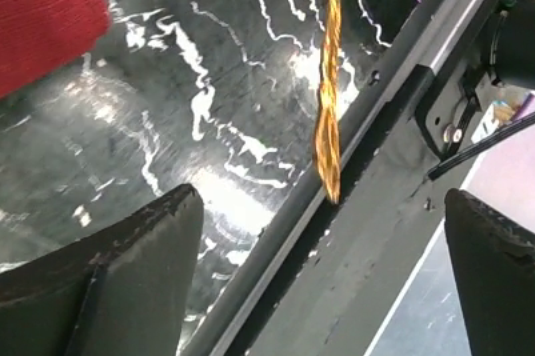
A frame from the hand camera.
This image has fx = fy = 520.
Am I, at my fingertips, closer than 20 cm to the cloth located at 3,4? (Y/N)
Y.
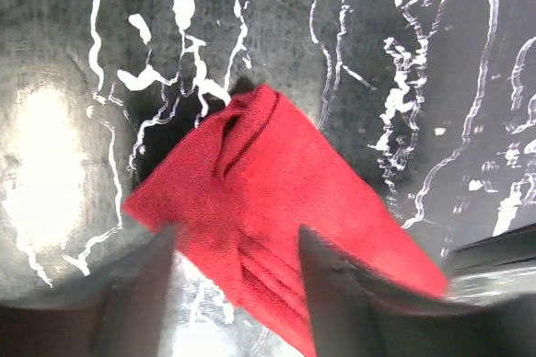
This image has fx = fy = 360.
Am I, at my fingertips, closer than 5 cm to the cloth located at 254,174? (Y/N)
Y.
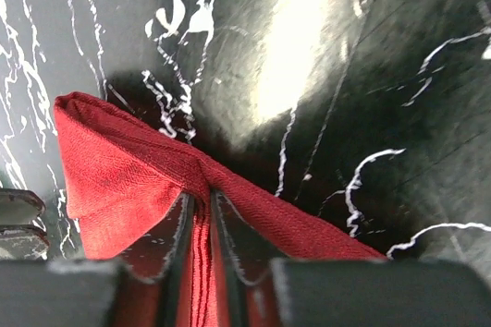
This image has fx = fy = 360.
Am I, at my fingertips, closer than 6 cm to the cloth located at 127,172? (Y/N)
Y.
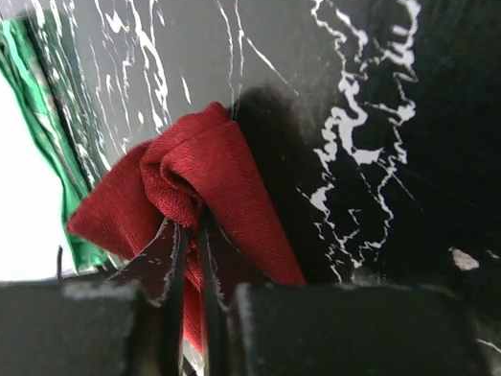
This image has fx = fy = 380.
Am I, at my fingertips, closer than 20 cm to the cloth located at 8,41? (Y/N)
N.
